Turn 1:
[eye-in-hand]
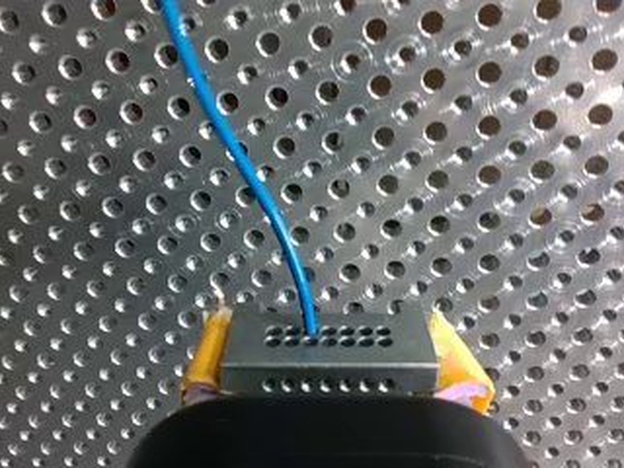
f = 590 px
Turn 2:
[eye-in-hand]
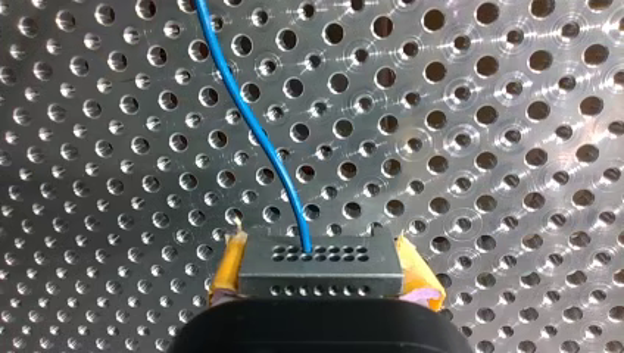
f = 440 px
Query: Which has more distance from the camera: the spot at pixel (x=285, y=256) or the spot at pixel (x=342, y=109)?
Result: the spot at pixel (x=342, y=109)
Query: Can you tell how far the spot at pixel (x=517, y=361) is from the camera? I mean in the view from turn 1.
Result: 27.1 cm
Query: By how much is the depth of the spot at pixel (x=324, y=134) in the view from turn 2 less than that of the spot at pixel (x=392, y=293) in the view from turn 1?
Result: 6.2 cm
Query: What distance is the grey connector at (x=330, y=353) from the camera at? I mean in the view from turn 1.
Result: 11.1 cm
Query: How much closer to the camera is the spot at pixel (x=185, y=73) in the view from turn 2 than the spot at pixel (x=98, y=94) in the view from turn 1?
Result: 3.5 cm
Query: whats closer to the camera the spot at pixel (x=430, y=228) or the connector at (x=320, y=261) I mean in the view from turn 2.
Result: the connector at (x=320, y=261)
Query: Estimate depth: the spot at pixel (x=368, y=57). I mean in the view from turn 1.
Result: 22.1 cm
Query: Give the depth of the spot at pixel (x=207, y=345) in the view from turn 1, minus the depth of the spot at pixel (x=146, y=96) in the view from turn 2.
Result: -8.7 cm
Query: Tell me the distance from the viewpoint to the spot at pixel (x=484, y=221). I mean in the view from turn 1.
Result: 24.7 cm
